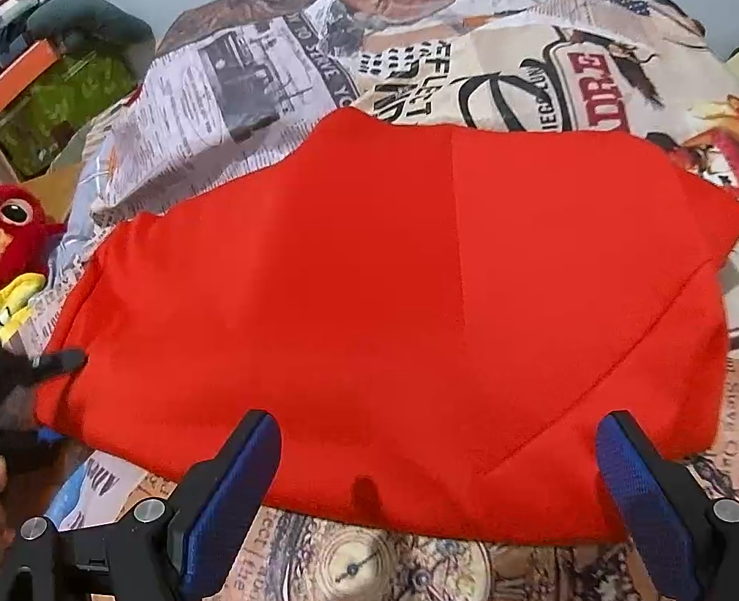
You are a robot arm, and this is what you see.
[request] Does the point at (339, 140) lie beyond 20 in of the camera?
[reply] no
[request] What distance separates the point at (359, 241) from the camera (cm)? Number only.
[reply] 21.9
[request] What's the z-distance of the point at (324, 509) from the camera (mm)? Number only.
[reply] 171
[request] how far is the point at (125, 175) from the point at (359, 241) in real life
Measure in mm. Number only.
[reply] 381
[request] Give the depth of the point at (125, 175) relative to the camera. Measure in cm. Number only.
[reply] 45.0
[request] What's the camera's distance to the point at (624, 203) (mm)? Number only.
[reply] 187
